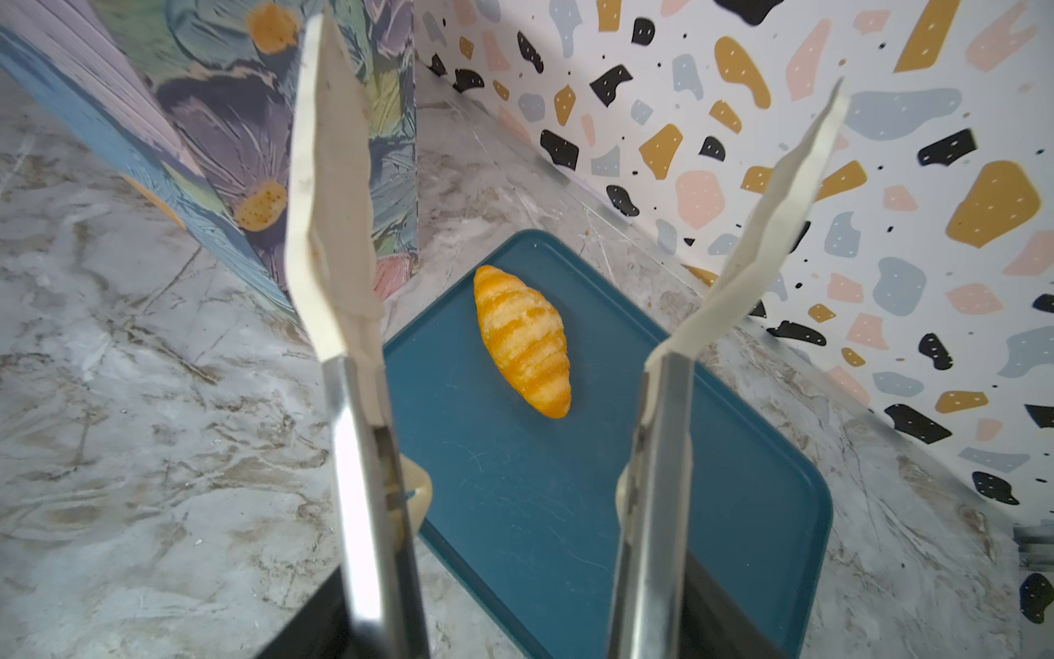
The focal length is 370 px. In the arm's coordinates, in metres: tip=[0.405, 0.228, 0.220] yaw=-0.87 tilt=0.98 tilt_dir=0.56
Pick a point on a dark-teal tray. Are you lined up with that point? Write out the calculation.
Dark-teal tray: at (570, 514)
Where the gripper would land if it went straight down: (458, 542)
Gap right in the image ~ 0.084 m
Gap up in the image ~ 0.016 m
Image right, in the arm's axes = (cos(yaw), sin(yaw)) = (cos(-0.87), sin(-0.87)) = (0.645, -0.764)
Image up, in the arm's axes = (-sin(yaw), cos(yaw)) = (0.764, 0.645)
Move = gap right * image right + gap up * image up = 0.084 * (0.645, -0.764) + 0.016 * (0.764, 0.645) = (0.066, -0.054) m
Target = tip + move = (0.405, 0.228) + (0.066, -0.054) = (0.471, 0.174) m
Length of the move = sqrt(0.066**2 + (-0.054)**2) = 0.085 m
Lined up (within 0.02 m)? 0.085 >= 0.02, so no
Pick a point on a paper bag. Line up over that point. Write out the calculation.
Paper bag: at (228, 114)
Where the gripper would land if it went straight down: (458, 542)
Gap right in the image ~ -0.114 m
Gap up in the image ~ 0.141 m
Image right, in the arm's axes = (cos(yaw), sin(yaw)) = (cos(-0.87), sin(-0.87)) = (0.645, -0.764)
Image up, in the arm's axes = (-sin(yaw), cos(yaw)) = (0.764, 0.645)
Move = gap right * image right + gap up * image up = -0.114 * (0.645, -0.764) + 0.141 * (0.764, 0.645) = (0.034, 0.178) m
Target = tip + move = (0.405, 0.228) + (0.034, 0.178) = (0.439, 0.406) m
Length of the move = sqrt(0.034**2 + 0.178**2) = 0.181 m
Lined up before moving (within 0.02 m)? 0.181 >= 0.02, so no
